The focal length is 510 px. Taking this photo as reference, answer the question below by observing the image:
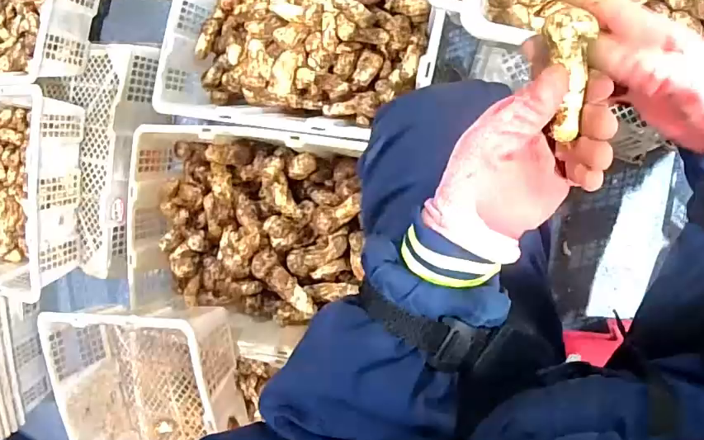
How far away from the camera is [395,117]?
42.8 cm

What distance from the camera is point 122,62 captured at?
0.817m

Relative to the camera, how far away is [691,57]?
229mm

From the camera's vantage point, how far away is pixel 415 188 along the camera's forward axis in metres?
0.399

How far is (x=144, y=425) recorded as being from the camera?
862mm

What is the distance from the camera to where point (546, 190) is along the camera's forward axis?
309 millimetres

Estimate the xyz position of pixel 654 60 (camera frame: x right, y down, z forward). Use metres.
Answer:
(0.156, -0.089, 0.227)

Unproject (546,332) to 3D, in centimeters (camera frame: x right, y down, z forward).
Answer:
(17.6, 10.4, 43.5)

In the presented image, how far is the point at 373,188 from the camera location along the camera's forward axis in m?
0.431

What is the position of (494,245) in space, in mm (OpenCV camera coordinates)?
(88, 16, 305)

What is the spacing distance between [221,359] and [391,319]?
53.0cm

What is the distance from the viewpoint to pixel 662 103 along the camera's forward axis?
24.2 cm

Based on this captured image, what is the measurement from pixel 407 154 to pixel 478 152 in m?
0.131

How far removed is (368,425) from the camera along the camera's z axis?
0.301 m
